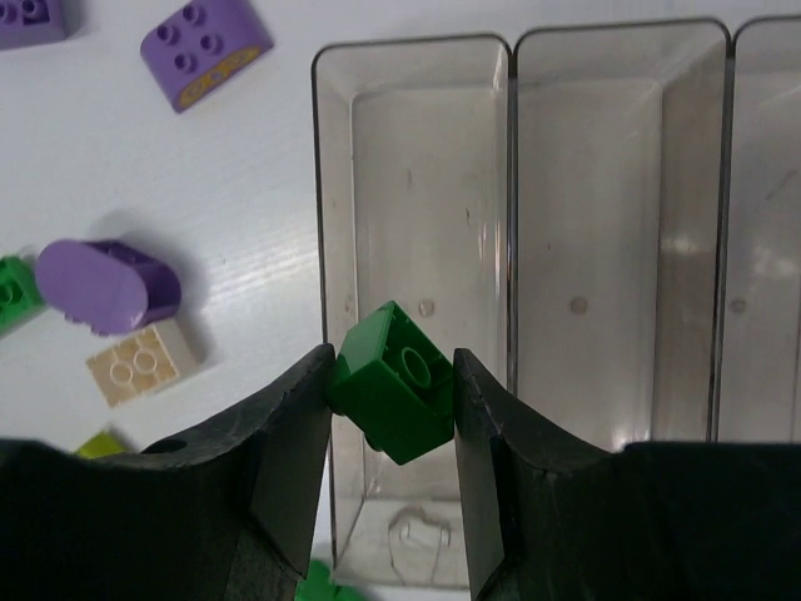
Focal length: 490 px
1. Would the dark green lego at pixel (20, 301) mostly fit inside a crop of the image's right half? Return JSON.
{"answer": "no"}
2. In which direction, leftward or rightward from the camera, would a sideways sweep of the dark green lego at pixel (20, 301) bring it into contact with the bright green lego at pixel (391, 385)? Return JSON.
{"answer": "rightward"}
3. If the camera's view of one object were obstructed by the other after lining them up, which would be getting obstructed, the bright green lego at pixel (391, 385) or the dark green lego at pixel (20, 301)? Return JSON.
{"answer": "the dark green lego"}
